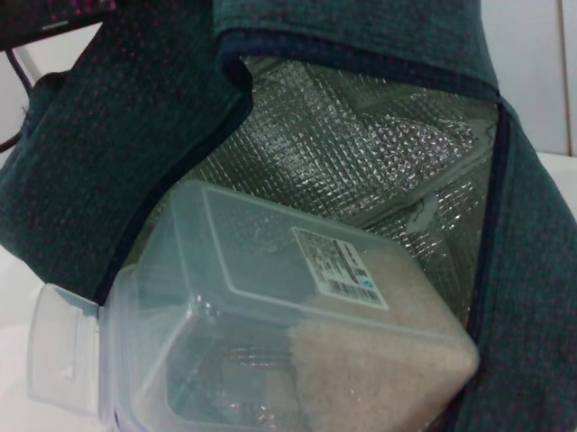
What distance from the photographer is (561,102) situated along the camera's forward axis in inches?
12.47

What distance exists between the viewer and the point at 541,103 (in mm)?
326

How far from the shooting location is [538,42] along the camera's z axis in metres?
0.306

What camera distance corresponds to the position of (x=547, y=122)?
331 mm

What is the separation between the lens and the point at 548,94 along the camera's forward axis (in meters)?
0.319

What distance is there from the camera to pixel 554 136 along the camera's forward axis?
33.4 cm
